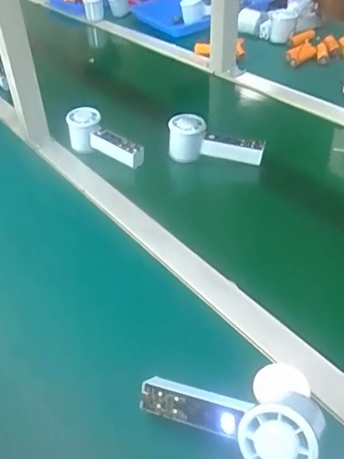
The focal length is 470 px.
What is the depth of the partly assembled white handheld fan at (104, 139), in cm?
79.7
